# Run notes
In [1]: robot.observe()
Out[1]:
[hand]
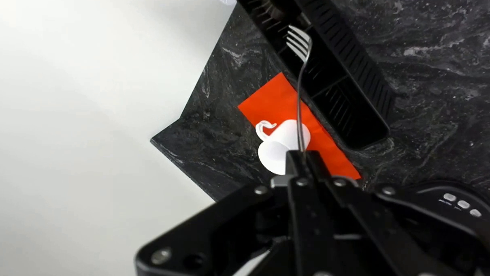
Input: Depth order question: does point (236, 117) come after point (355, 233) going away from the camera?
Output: Yes
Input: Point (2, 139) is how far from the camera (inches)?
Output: 22.3
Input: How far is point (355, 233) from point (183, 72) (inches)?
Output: 23.6
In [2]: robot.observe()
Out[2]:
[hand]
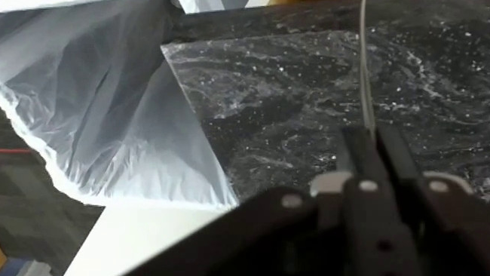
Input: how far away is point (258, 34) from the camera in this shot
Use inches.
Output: 13.5
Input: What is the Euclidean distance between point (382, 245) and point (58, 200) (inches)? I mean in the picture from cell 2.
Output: 104.2
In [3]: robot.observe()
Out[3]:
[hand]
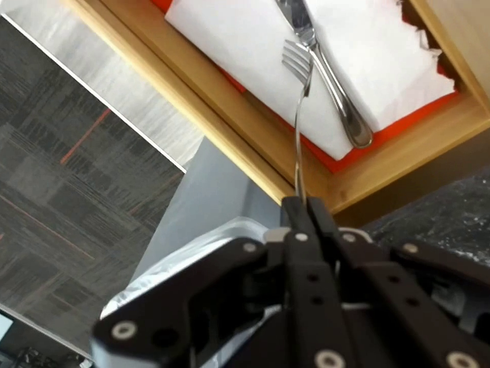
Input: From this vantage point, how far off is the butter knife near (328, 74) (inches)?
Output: 12.7
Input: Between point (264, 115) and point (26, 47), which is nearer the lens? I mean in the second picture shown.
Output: point (264, 115)
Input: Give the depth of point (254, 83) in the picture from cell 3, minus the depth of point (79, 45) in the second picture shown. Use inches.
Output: -20.7
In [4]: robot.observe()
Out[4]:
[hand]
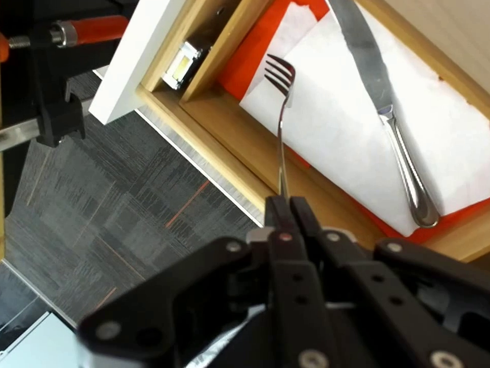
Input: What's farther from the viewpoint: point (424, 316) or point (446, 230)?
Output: point (446, 230)
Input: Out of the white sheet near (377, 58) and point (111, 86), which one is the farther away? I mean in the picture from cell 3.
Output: point (111, 86)
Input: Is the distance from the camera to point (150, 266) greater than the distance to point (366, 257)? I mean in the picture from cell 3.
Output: Yes
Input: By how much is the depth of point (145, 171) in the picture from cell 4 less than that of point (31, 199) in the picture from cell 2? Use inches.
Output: 43.8
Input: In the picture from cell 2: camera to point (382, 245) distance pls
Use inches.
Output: 3.9
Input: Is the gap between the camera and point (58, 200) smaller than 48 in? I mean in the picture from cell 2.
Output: No
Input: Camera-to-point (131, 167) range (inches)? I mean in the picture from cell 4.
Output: 61.5
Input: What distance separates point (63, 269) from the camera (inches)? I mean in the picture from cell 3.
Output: 73.3
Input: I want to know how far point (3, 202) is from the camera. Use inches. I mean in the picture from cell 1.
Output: 22.5
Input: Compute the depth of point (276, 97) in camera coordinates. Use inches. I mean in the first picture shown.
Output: 21.4
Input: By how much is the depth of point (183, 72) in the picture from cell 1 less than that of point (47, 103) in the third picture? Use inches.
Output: 26.7
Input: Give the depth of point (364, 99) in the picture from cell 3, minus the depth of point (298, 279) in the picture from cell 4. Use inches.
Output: 9.2
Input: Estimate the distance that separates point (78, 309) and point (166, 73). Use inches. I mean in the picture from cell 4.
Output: 90.7
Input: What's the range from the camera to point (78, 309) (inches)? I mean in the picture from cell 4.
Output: 87.5
